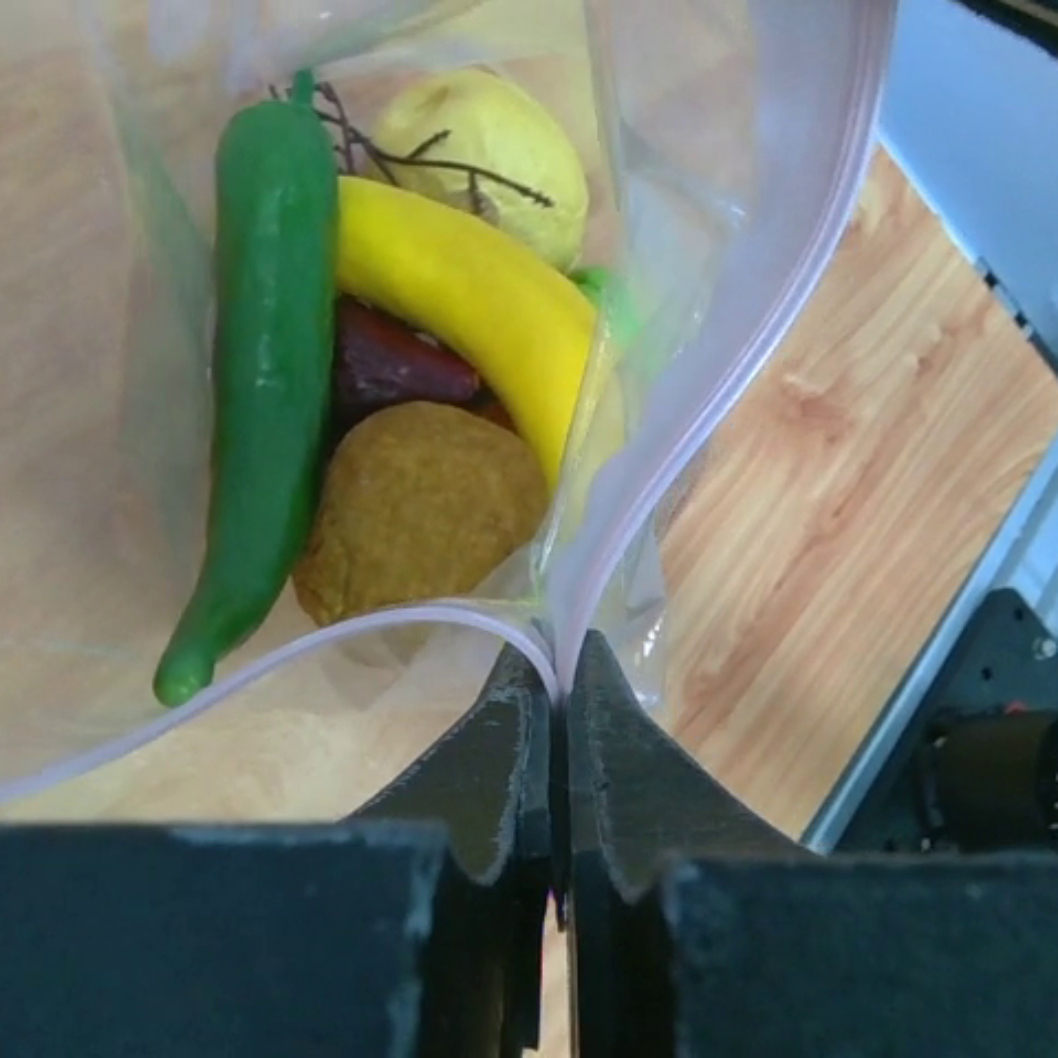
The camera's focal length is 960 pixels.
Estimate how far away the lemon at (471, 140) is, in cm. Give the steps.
True size ~ 7.3 cm
Edge pixels: (391, 99), (589, 201)
Apparent size = sqrt((589 - 391)**2 + (201 - 99)**2) = 223 px
Distance = focal length * true size / apparent size = 960 * 7.3 / 223 = 31.4 cm
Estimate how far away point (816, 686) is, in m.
0.40
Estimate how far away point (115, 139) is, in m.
0.31
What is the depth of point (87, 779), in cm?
27.3
